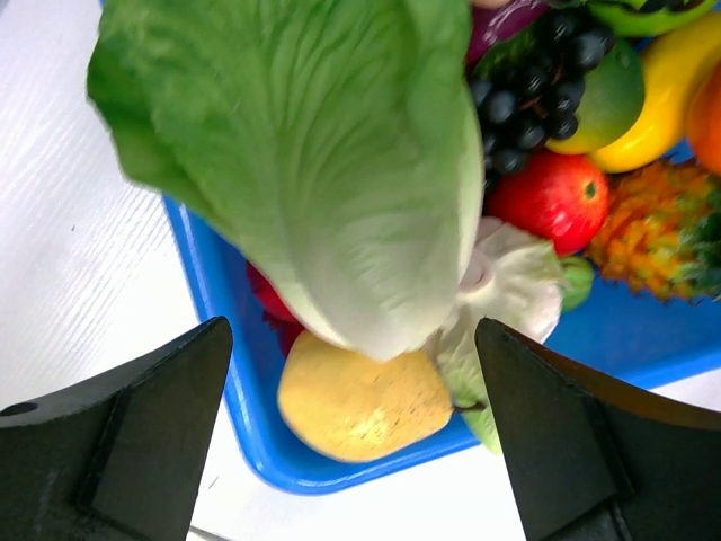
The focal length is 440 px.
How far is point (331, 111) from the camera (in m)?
0.120
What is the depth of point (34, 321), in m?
0.310
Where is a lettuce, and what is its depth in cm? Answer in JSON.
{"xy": [305, 148], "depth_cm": 12.6}
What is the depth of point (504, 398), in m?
0.124
